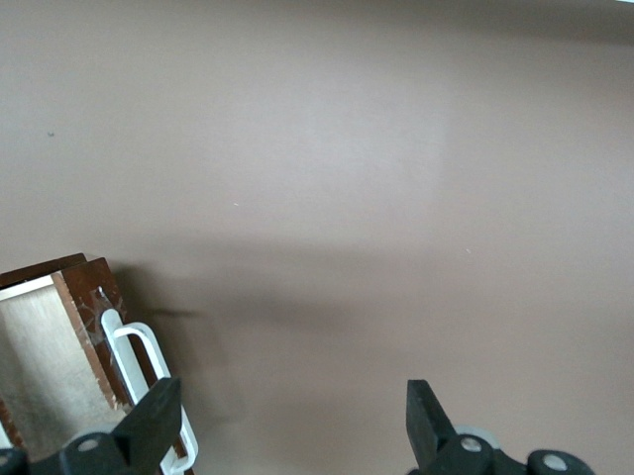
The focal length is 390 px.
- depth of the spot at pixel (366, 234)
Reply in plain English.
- Roughly 54.6 centimetres.
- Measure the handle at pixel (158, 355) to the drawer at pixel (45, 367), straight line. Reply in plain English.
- Somewhere around 11.9 centimetres.
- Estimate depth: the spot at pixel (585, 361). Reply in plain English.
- It's roughly 59.1 centimetres from the lens.
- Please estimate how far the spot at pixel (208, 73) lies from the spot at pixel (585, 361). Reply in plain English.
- Around 69.7 centimetres, point to point.
